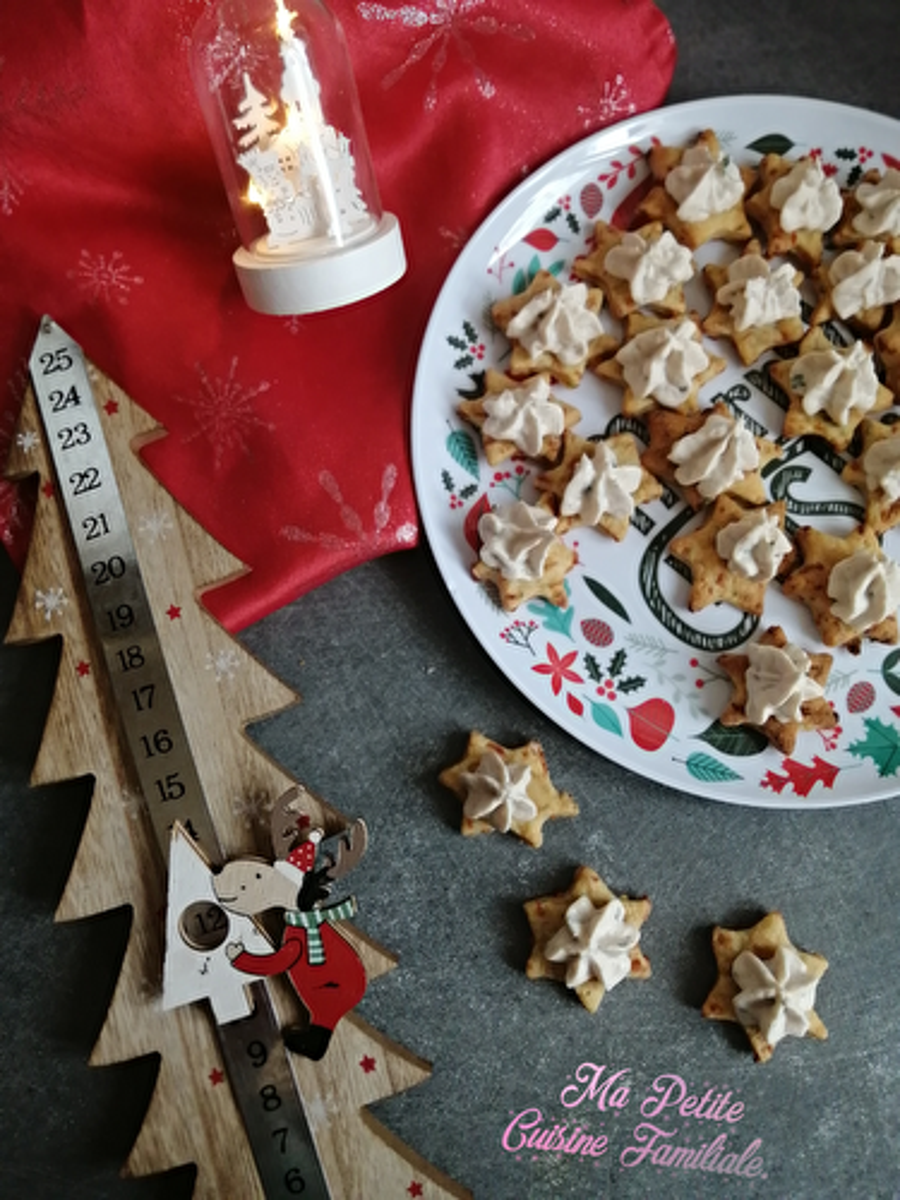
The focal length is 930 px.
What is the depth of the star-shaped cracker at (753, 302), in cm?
34.9
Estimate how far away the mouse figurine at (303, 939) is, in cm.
30.6
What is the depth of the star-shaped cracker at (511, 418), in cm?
34.0
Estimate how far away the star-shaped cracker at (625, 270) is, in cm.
34.8
